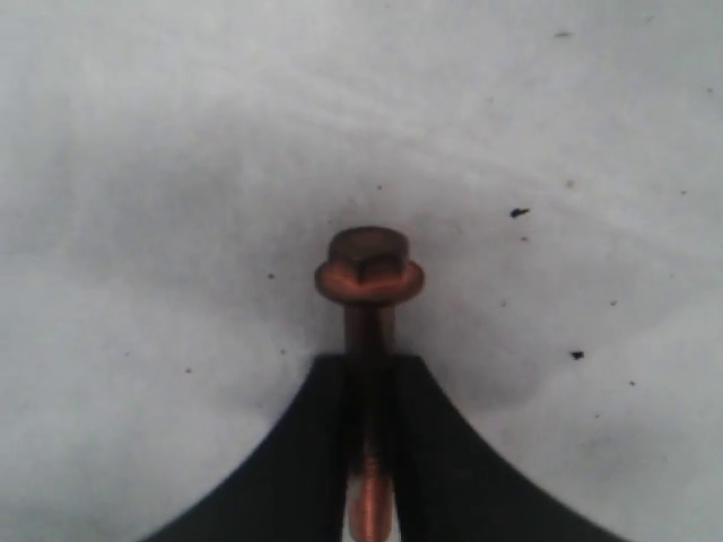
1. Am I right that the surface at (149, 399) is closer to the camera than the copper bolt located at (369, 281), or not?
No
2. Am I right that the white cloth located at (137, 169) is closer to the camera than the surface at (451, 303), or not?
Yes
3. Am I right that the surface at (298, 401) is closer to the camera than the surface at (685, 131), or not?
Yes
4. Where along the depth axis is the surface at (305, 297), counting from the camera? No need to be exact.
116 millimeters
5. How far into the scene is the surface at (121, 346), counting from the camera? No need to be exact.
112 millimeters
